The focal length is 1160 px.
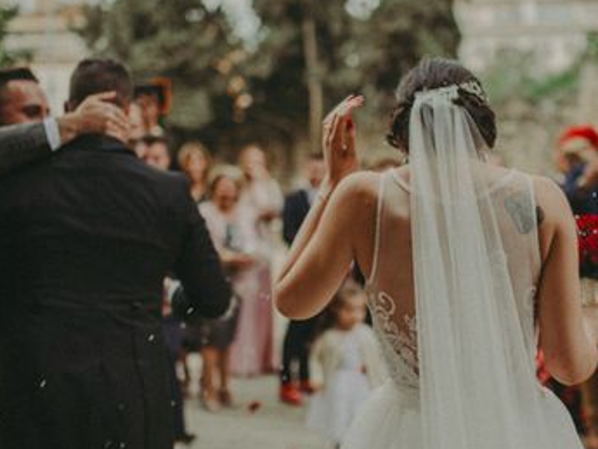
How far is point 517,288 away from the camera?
2795 mm

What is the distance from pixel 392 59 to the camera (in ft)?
128

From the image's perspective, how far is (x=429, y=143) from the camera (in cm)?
280

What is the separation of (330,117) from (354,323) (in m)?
4.24

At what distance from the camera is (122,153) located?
10.9 feet

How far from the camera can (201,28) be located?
1547 inches

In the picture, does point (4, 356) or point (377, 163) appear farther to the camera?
point (377, 163)

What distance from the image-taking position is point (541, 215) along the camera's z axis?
9.02 feet

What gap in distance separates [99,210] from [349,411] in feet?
12.4

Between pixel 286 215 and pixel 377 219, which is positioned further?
pixel 286 215

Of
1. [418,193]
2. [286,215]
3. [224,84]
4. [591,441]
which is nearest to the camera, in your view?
[418,193]

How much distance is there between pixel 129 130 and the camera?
3.36 m

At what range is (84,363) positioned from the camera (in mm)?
3146

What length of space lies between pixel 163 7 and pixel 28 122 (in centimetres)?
3589

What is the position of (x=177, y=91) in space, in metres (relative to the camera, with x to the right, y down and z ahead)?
(-4.01, -4.44, 39.12)

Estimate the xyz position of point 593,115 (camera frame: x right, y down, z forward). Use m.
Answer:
(10.85, -4.03, 42.17)

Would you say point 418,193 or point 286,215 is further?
point 286,215

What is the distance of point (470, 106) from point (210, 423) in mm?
6095

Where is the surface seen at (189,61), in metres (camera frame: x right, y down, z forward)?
(-3.59, -5.39, 38.90)

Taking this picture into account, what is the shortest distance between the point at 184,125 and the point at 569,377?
121 feet

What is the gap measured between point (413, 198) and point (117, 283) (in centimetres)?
92

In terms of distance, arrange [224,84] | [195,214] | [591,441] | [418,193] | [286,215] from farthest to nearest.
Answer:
[224,84]
[286,215]
[591,441]
[195,214]
[418,193]

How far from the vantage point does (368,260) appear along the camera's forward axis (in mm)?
2866
